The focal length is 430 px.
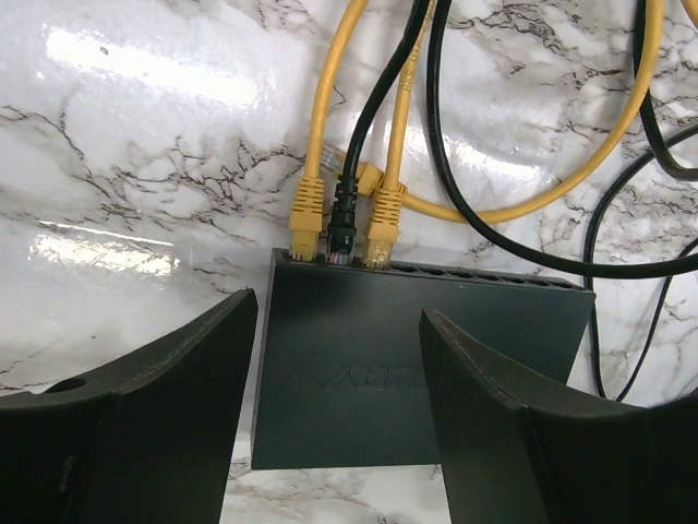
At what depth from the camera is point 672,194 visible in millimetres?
237

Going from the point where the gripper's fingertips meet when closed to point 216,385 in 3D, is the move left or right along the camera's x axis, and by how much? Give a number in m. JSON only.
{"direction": "left", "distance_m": 0.030}

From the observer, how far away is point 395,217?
7.20 inches

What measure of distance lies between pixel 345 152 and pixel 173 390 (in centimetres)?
13.0

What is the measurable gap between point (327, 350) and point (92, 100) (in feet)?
0.443

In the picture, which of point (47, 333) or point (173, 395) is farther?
point (47, 333)

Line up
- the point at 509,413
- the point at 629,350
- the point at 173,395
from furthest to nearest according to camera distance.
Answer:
the point at 629,350
the point at 173,395
the point at 509,413

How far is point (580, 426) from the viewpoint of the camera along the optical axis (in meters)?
0.045

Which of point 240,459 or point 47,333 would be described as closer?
point 47,333

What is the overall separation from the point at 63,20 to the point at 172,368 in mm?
142

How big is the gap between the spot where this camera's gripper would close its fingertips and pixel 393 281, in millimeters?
43

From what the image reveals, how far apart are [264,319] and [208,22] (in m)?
0.121

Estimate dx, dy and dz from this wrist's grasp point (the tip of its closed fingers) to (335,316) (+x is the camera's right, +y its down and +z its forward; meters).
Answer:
(-0.001, 0.002, 0.032)

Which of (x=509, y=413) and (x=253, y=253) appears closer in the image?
(x=509, y=413)

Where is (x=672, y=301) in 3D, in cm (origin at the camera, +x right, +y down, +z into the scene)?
(19.7, 2.1, 25.9)

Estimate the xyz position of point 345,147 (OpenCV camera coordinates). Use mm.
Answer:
(-3, -52, 188)

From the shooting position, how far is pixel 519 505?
0.068m

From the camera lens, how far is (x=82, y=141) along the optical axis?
16.3 cm

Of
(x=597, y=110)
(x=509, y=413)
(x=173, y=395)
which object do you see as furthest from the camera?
(x=597, y=110)

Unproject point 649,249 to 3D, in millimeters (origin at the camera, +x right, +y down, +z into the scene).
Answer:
(171, -10, 244)

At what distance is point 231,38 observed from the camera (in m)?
0.166

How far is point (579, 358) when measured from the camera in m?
0.254

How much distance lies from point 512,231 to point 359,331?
0.319 feet

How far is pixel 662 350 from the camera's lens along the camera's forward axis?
269 mm

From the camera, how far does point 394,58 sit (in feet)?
0.503

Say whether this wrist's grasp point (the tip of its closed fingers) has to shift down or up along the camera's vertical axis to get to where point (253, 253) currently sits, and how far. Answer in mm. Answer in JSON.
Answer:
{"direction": "up", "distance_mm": 25}

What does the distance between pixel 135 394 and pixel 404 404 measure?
0.486ft
